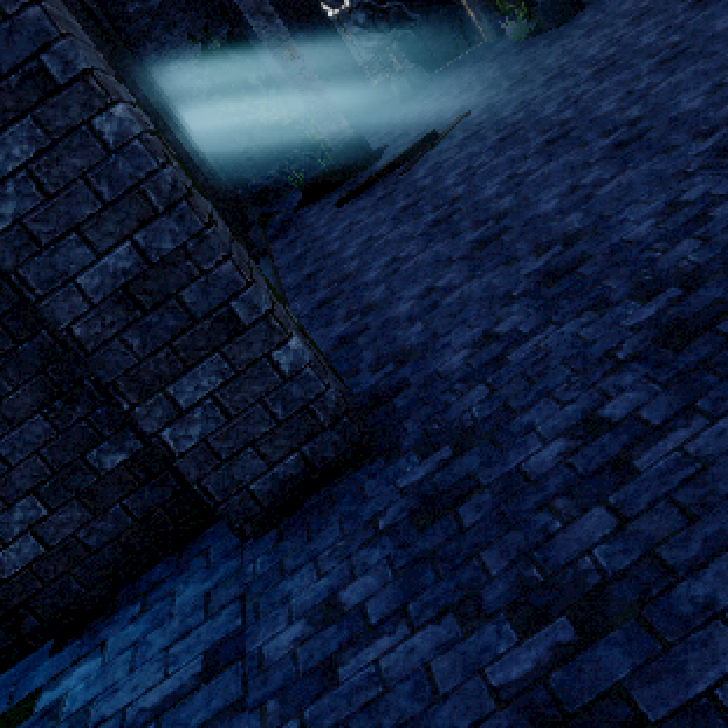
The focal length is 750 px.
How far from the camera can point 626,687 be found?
2367 millimetres

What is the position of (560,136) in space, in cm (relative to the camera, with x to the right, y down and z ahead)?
(209, -244, 783)

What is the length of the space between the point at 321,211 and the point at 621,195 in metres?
7.89

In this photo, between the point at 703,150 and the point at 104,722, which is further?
the point at 703,150

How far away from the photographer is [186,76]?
17846 millimetres

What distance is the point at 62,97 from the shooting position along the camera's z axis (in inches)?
145

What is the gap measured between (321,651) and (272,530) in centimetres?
126

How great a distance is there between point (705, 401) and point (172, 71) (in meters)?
17.4

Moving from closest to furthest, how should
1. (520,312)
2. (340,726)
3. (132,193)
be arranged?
(340,726)
(132,193)
(520,312)

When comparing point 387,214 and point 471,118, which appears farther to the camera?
point 471,118

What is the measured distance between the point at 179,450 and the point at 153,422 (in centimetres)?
22

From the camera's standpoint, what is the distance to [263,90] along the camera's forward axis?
712 inches

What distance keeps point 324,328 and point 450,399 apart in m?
2.88

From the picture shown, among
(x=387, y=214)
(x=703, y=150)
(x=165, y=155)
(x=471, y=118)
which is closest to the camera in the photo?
(x=165, y=155)

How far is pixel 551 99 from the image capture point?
9530 mm

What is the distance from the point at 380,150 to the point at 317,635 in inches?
484

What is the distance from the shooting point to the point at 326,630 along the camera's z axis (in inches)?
136

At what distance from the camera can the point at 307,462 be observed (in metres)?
4.52

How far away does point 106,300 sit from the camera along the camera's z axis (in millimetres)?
4028

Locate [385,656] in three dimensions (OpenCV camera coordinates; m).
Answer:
(0.09, 1.17, 3.11)

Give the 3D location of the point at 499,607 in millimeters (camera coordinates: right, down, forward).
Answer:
(524, 927, 2947)

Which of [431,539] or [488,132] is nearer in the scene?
[431,539]

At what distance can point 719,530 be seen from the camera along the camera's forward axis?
2621 millimetres
